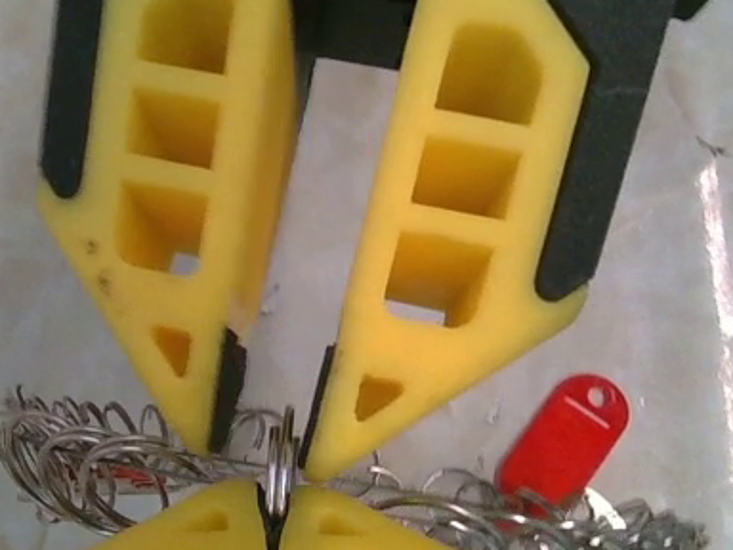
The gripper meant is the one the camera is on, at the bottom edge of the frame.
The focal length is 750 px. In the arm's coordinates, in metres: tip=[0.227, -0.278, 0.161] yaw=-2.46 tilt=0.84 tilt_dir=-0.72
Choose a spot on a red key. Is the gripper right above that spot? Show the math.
Red key: pixel (562, 447)
Going straight down, the gripper lands at: (361, 536)
Gap right in the picture ≈ 0.061 m
Gap up in the picture ≈ 0.026 m
Picture right, in the arm's axes = (cos(yaw), sin(yaw)) = (cos(-2.46), sin(-2.46)) = (-0.777, -0.630)
Picture up, in the arm's axes = (-sin(yaw), cos(yaw)) = (0.630, -0.777)
Move = gap right * picture right + gap up * picture up = 0.061 * (-0.777, -0.630) + 0.026 * (0.630, -0.777) = (-0.031, -0.059) m
New position = tip + move = (0.227, -0.278) + (-0.031, -0.059) = (0.196, -0.337) m
Length of the move = sqrt((-0.031)^2 + (-0.059)^2) = 0.067 m
Lined up (within 0.02 m)? 0.067 >= 0.02, so no
